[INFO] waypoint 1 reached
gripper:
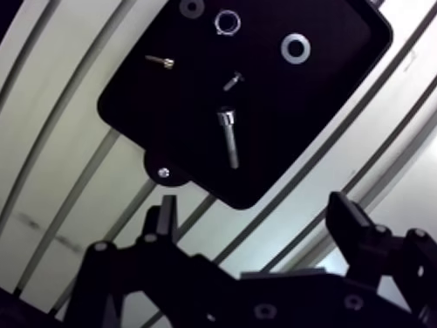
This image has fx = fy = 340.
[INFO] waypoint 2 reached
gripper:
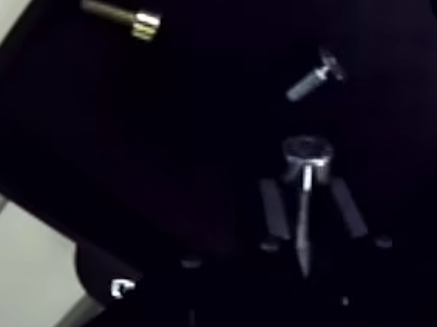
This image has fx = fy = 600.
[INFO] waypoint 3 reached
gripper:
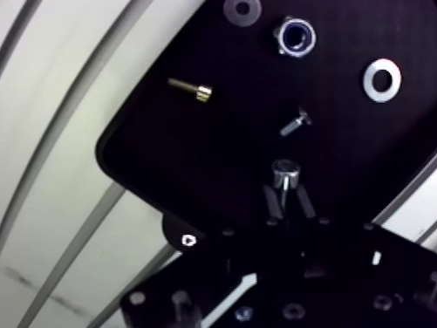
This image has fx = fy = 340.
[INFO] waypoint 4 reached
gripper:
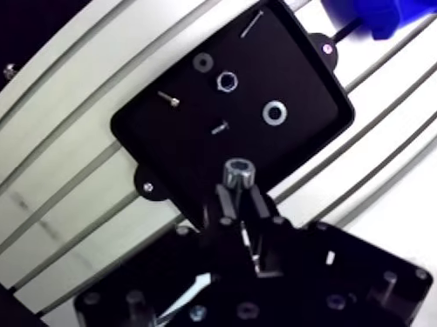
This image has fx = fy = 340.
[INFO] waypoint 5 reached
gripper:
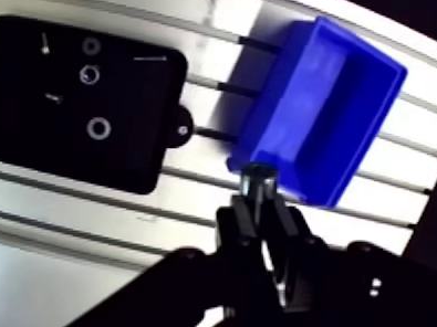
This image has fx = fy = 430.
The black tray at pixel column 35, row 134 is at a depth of 41 cm.
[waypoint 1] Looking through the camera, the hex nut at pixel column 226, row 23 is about 23 cm away.
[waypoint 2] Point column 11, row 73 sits 16 cm from the camera.
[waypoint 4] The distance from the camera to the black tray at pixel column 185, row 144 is 32 cm.
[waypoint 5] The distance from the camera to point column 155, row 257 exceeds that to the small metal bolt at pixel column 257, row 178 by 31 cm.
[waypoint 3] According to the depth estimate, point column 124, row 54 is 16 cm from the camera.
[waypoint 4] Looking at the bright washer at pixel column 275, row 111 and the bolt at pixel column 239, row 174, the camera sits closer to the bolt.
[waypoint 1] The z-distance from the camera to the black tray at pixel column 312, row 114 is 26 cm.
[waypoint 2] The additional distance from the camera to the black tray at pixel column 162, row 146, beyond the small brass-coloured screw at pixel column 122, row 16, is 3 cm.
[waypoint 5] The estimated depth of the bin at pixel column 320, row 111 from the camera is 44 cm.
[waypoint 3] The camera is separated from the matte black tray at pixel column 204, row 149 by 18 cm.
